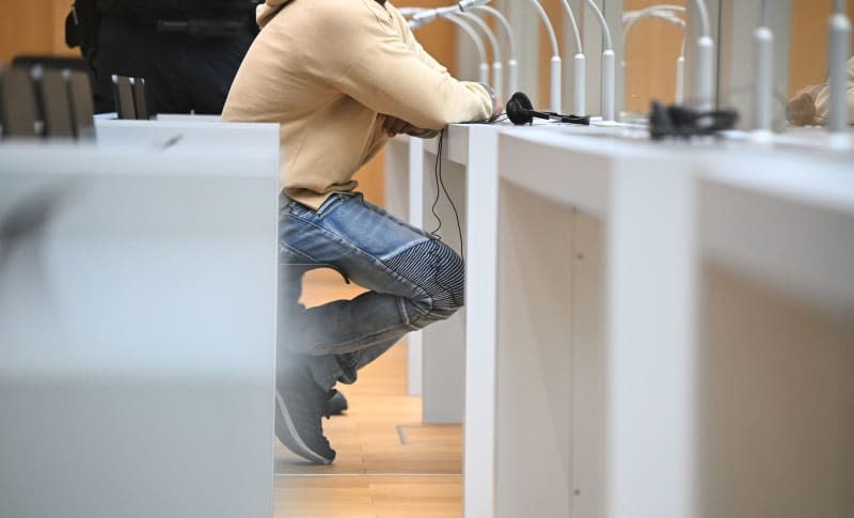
| depth reading for the second headphone on desk at <528, 112> (meters) | 4.2 |
| the blue jeans at <369, 263> depth estimate (meters) | 4.3 |
| depth at the gray sneaker at <302, 417> (meters) | 4.6 |
| measured depth of the black headphone at <688, 121> (meters) | 2.9 |
| the black headphone at <688, 121> distance from the second headphone on desk at <528, 112> (meters) | 1.3 |
| the surface at <528, 285> or the surface at <95, 339> nearer camera | surface at <95, 339> |
| the surface at <562, 343> depth (meters) | 3.7 |
